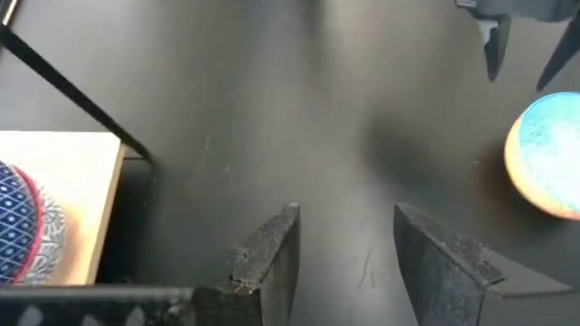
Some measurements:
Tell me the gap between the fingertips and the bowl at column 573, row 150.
32.9cm
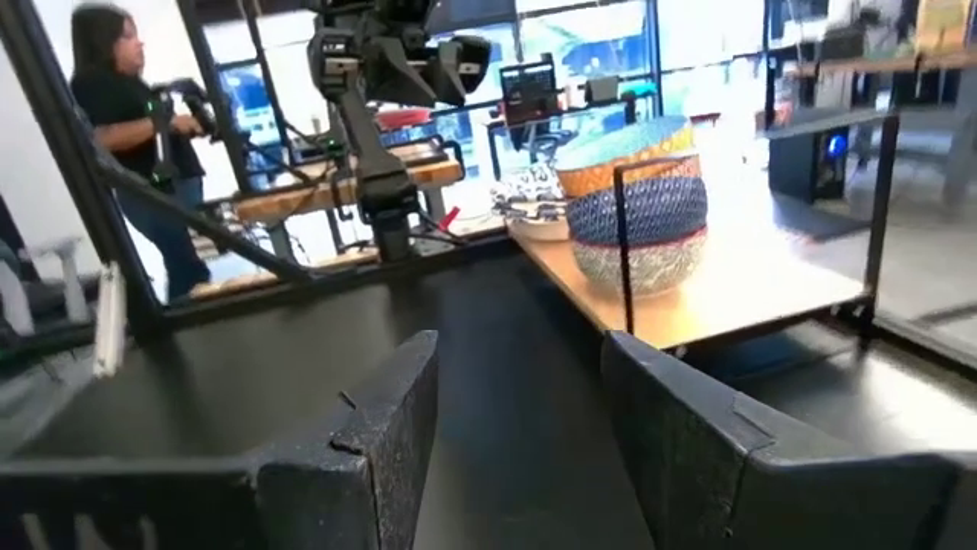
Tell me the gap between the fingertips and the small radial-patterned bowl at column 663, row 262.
33.6cm
